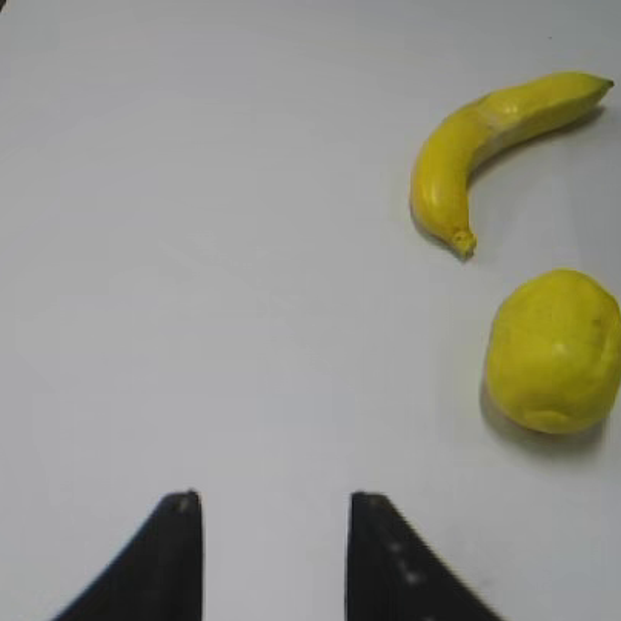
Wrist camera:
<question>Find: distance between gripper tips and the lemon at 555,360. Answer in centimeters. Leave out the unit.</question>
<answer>27.0</answer>
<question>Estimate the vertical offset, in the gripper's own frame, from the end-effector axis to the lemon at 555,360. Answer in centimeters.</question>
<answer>down by 5.7</answer>
